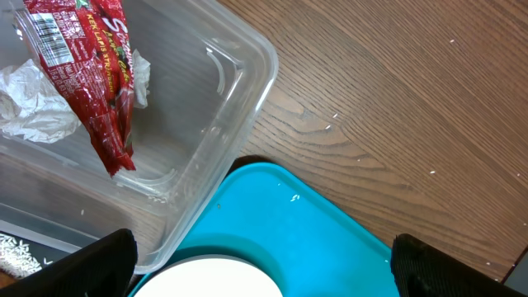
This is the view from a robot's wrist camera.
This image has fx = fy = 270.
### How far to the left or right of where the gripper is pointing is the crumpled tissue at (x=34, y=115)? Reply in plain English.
Best guess: 17.7 cm left.

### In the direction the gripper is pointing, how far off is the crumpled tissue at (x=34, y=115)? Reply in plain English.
I'd say 12.3 cm.

